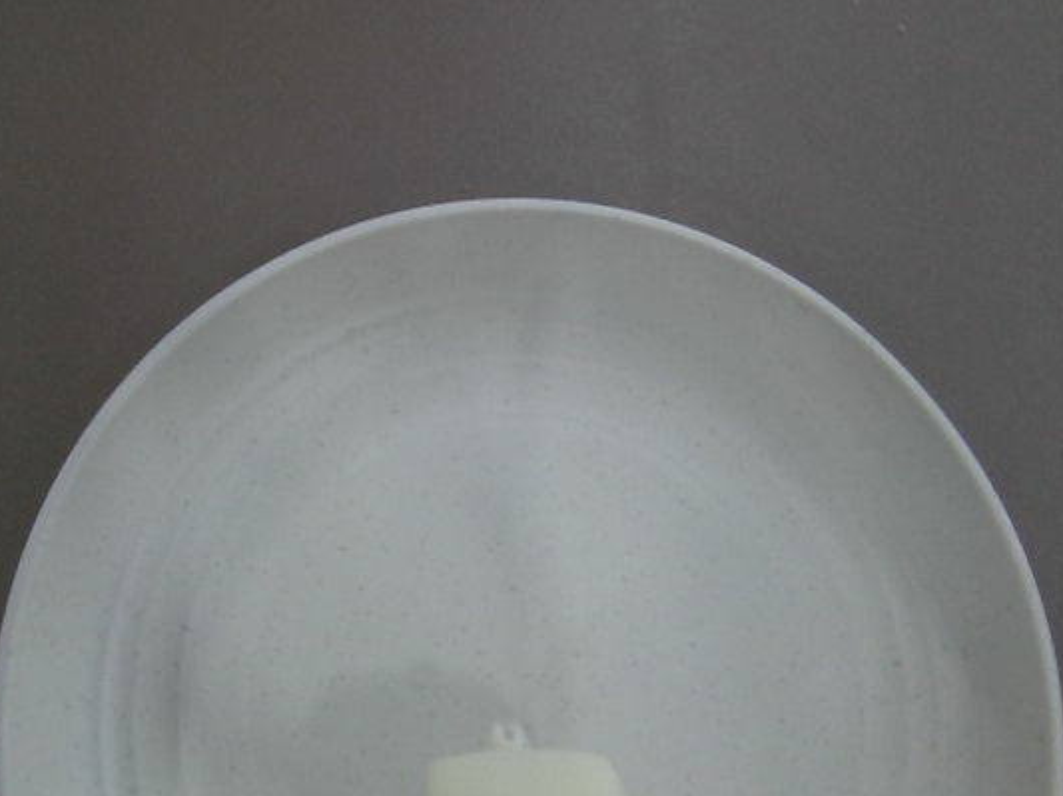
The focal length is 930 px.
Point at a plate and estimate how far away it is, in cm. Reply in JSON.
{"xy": [547, 463], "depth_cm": 20.6}
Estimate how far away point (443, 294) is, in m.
0.199
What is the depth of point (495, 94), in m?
0.235
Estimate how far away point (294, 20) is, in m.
0.234
